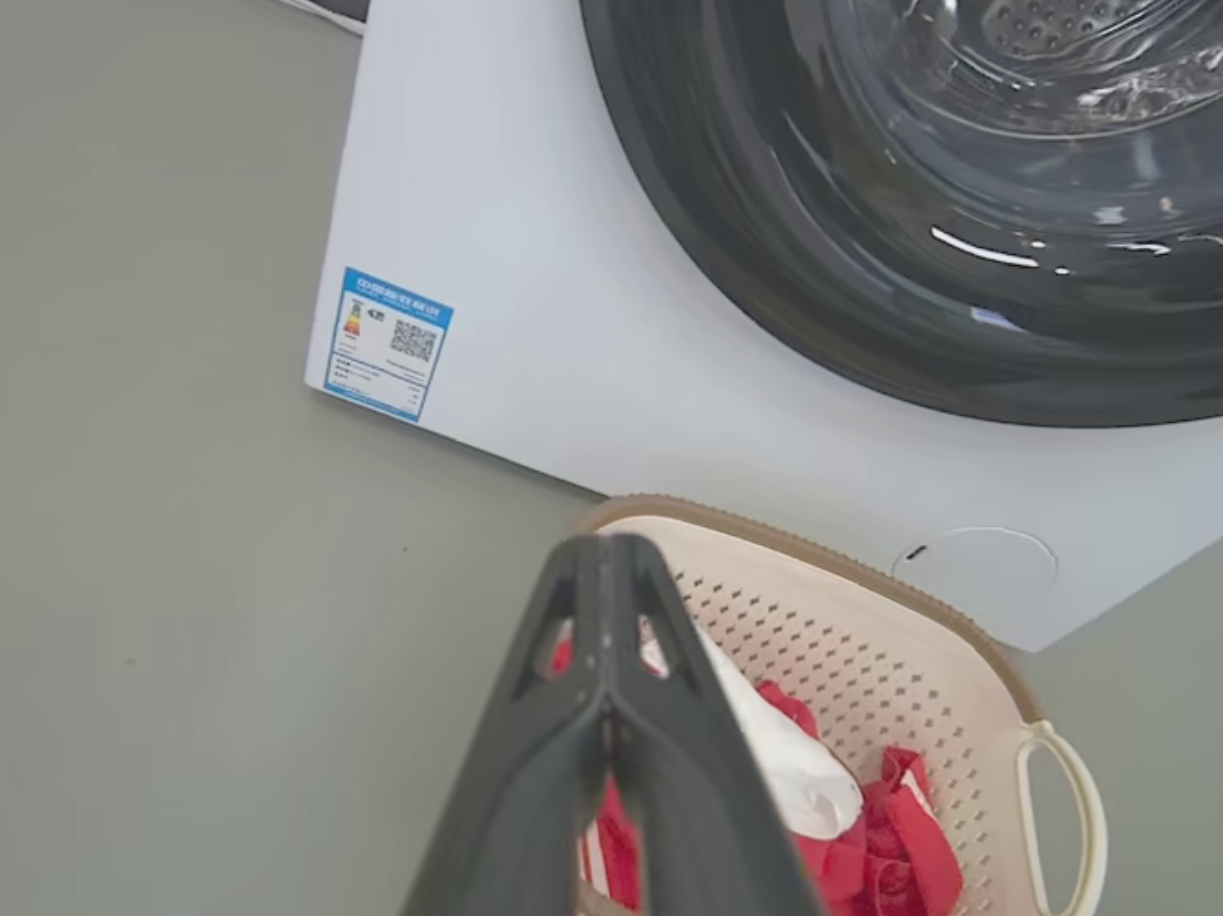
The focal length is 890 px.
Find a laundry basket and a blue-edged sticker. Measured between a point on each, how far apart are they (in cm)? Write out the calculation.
Laundry basket: pixel (904, 679), depth ≈ 54.9 cm
Blue-edged sticker: pixel (393, 323), depth ≈ 58.1 cm
Gap across the image ≈ 39.3 cm
Depth gap = 58.1 - 54.9 = 3.2 cm
Straight-line distance = sqrt(gap across the image^2 + depth gap^2) = sqrt(39.3^2 + 3.2^2) = 39.4 cm
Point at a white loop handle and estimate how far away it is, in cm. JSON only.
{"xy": [1041, 734], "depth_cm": 48.8}
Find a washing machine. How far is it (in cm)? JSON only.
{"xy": [977, 156], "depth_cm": 44.9}
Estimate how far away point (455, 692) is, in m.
0.543
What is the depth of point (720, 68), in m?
0.410
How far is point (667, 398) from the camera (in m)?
0.587
